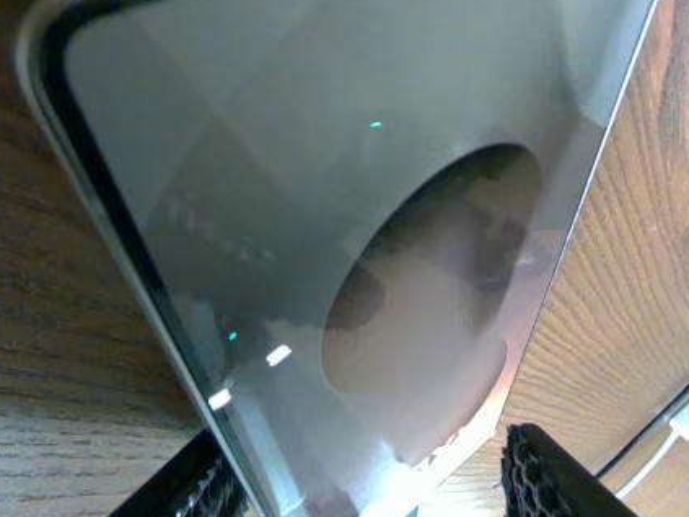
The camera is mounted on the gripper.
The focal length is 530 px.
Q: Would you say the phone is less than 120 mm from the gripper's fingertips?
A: yes
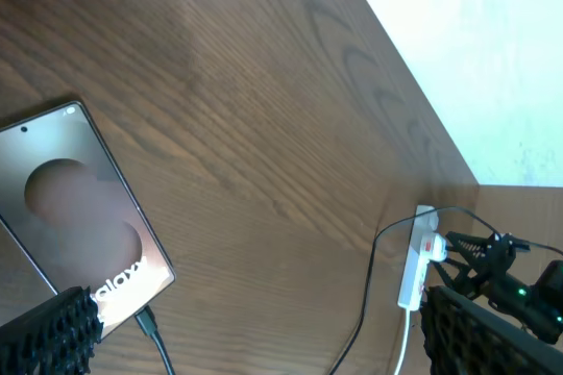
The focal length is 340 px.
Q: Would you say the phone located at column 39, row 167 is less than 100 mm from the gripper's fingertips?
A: no
